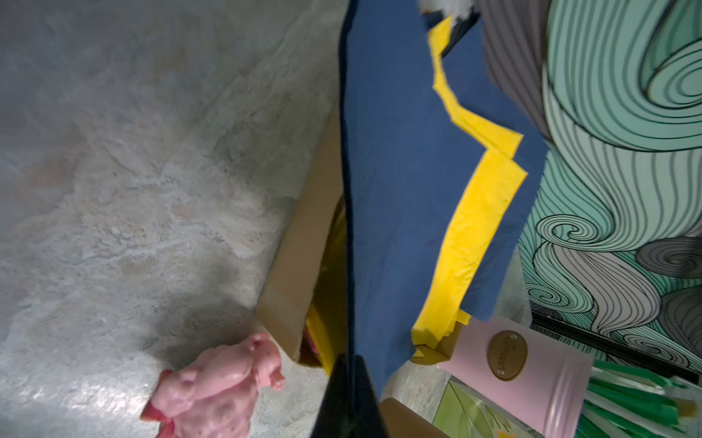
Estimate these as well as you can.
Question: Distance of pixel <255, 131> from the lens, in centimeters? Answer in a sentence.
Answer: The range from the camera to pixel <255, 131> is 14.9 centimeters.

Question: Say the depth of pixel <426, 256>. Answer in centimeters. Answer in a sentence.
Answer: Pixel <426, 256> lies at roughly 21.6 centimeters from the camera.

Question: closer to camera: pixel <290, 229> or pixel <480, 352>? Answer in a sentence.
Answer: Checking pixel <290, 229> against pixel <480, 352>, the one with less depth is pixel <290, 229>.

